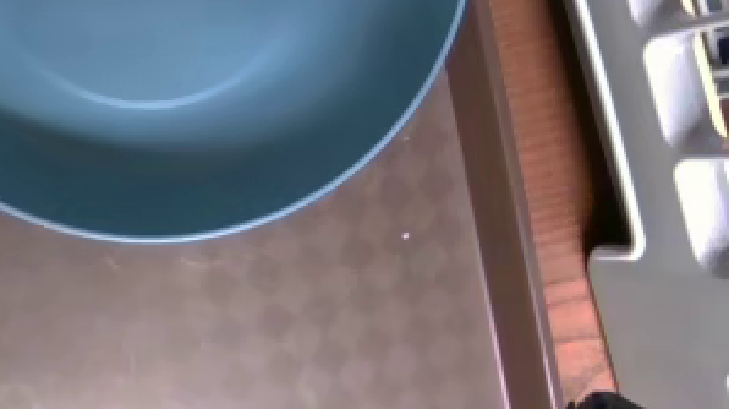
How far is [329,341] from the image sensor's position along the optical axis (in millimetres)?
300

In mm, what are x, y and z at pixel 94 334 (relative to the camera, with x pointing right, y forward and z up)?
(-95, 271, -46)

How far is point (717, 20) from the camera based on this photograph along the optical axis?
248 mm

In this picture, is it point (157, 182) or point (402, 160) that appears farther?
point (402, 160)

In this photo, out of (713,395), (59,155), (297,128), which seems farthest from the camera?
(713,395)

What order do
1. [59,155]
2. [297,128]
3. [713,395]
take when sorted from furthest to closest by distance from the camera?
[713,395]
[297,128]
[59,155]

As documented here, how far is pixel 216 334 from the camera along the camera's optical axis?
0.937 feet

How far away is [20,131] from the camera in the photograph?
24.6cm

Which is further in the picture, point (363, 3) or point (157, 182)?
point (363, 3)

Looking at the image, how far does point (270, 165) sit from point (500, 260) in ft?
0.340

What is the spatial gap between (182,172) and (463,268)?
0.382 feet

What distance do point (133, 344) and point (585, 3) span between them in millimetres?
195

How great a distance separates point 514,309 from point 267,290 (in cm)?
9.4

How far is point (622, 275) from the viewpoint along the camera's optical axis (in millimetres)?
315

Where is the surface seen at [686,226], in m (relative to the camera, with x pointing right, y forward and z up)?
(0.100, 0.279, -0.006)

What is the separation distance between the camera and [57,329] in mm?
267

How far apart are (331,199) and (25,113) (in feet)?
0.373

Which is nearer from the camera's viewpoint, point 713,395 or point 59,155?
point 59,155

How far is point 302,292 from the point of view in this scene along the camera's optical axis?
0.295m

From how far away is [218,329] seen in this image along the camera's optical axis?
286 mm

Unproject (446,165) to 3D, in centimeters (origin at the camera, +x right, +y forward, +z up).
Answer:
(2.9, 30.8, 1.5)

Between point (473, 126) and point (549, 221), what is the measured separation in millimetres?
50

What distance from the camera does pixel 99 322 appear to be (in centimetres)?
27.1
